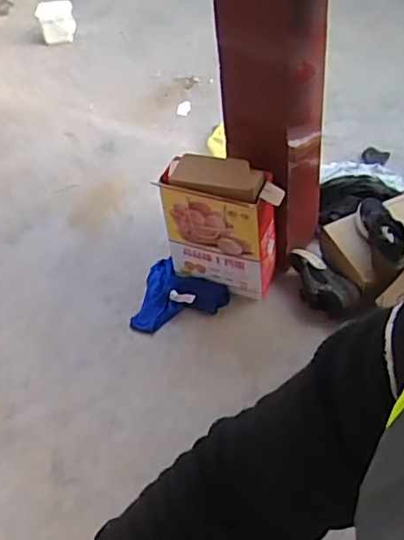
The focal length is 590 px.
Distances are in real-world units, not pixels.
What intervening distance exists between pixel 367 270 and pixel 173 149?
1.223 m

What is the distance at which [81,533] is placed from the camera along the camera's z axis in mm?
1340

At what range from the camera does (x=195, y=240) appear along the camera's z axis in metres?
1.793

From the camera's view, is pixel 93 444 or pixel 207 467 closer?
pixel 207 467

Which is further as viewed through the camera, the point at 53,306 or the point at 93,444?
the point at 53,306

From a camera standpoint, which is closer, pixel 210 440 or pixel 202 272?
pixel 210 440

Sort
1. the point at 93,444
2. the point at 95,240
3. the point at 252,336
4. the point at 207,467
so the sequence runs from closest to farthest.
the point at 207,467, the point at 93,444, the point at 252,336, the point at 95,240

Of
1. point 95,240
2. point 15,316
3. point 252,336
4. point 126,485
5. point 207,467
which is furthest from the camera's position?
point 95,240

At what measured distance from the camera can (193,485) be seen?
395 mm

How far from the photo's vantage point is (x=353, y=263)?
171.3 centimetres

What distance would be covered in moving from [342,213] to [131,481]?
1.079 m

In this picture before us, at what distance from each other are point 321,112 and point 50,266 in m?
1.319

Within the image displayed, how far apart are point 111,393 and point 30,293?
52.9 centimetres

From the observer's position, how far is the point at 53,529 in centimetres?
134.1

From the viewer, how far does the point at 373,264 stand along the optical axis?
167.2 cm

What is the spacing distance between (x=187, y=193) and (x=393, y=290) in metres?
0.617

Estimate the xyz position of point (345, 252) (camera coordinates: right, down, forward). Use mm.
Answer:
(414, -51, 1714)

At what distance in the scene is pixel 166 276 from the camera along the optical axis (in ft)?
6.347

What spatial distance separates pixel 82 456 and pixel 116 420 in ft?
0.546

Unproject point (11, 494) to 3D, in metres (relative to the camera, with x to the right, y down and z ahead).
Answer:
(-0.491, 0.581, 1.492)

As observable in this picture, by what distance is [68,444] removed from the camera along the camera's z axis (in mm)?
1566

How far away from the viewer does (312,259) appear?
1795 millimetres

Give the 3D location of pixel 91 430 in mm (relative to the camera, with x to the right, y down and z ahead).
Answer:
(-307, 448, 1619)
